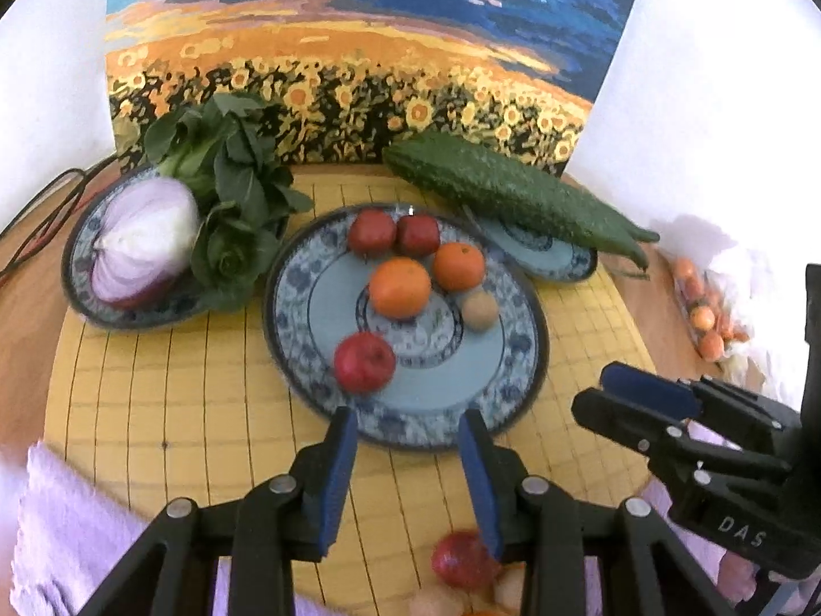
Q: how far away is the small tan fruit from the camera in this shot
A: 207 mm
Q: 10 mm wide hole, the red apple pass or not
Write 1 for yes and 0 for no.
A: 0
Q: Width of the small tan fruit greater than 49 mm? Write 1 for yes and 0 for no.
A: 0
Q: Camera-to-halved red onion range?
A: 143 mm
Q: Please compare the blue patterned plate and the red apple and say which is nearer to the camera.
A: The red apple
Q: Estimate the camera's range to the sunflower painting.
A: 217 mm
